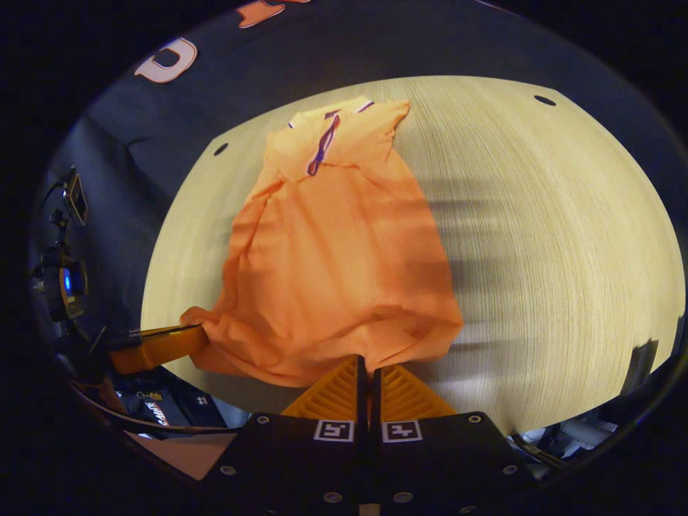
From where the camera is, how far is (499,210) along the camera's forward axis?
18.6 cm

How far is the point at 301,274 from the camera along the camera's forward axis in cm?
22.2

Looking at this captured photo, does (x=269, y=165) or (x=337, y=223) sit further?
(x=269, y=165)

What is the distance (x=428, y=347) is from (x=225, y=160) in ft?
1.845

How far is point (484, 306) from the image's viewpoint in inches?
6.36

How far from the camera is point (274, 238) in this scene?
25.3 cm

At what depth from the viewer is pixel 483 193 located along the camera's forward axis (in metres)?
0.199

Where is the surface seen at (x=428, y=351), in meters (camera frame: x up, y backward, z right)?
(-0.076, -0.143, 0.059)

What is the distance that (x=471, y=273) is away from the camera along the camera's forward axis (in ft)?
0.579

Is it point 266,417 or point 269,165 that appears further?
point 269,165

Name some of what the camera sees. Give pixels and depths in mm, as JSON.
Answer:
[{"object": "shirt", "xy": [335, 251], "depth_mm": 221}, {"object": "table", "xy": [550, 236], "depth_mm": 155}]

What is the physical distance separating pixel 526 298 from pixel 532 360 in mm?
64

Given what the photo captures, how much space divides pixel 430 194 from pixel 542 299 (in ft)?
0.538

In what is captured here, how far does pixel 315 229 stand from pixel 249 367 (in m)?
0.171

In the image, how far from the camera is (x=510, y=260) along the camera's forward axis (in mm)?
166

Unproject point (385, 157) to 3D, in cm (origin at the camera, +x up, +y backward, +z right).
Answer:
(13.8, -25.0, 4.8)

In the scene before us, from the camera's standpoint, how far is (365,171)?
248 millimetres

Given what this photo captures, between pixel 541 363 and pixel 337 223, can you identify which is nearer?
pixel 541 363
